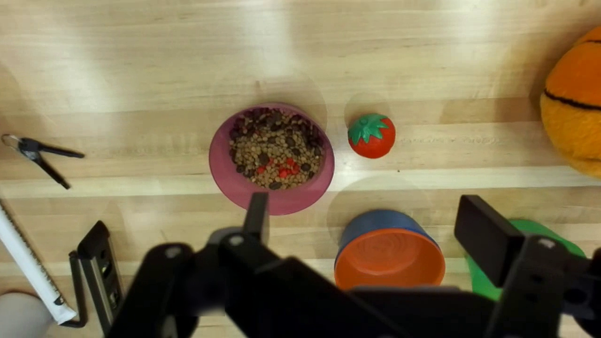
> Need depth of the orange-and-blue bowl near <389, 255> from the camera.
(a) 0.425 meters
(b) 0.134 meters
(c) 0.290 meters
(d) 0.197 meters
a
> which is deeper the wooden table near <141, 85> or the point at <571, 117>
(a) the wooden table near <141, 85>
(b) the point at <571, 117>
a
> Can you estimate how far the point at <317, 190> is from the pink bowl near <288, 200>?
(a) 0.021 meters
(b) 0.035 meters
b
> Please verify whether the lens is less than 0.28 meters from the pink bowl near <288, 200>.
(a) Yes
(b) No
b
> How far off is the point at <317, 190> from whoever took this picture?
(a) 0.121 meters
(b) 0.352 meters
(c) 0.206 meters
b
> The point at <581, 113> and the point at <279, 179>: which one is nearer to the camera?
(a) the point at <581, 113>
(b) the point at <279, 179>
a
